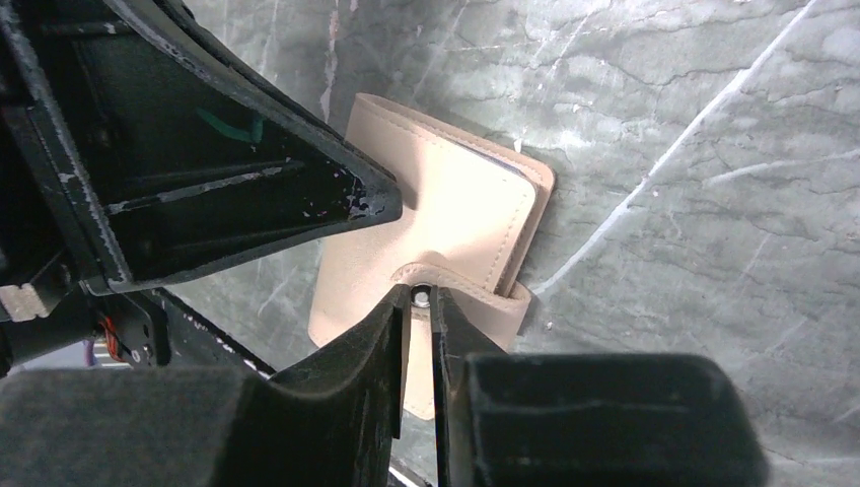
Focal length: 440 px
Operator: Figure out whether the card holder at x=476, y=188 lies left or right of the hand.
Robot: Right
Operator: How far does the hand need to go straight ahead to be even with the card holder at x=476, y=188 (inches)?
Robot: Around 0.8 inches
